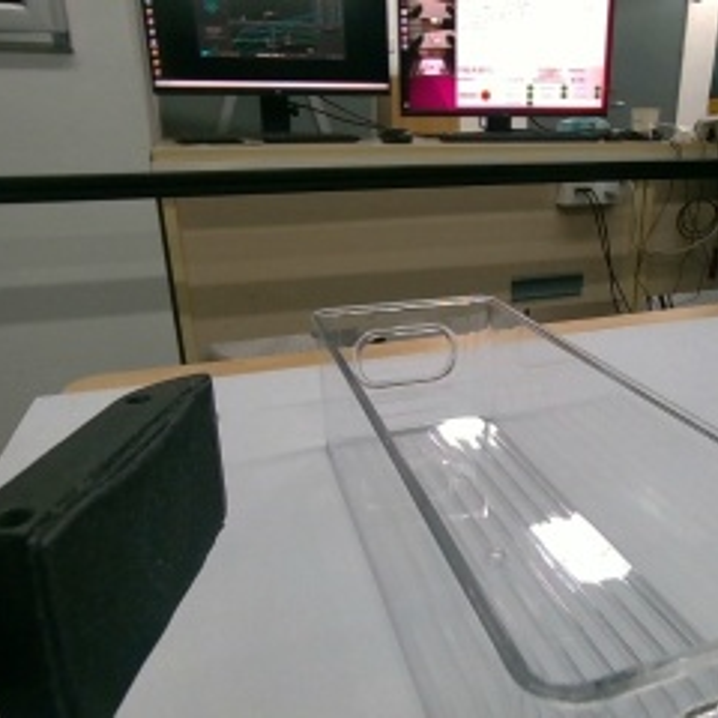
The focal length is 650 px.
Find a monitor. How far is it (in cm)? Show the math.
Location: (501, 58)
Endpoints: (399, 65), (608, 65)
Span in pixels = 608 - 399 = 209 px
True span: about 59.4 cm
Depth = focal length * true span / span in pixels = 650 * 59.4 / 209 = 184.7 cm
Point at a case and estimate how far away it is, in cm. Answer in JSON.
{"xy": [593, 545], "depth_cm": 26.8}
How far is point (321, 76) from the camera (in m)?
1.699
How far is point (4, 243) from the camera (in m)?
1.224
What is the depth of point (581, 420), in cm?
27.3
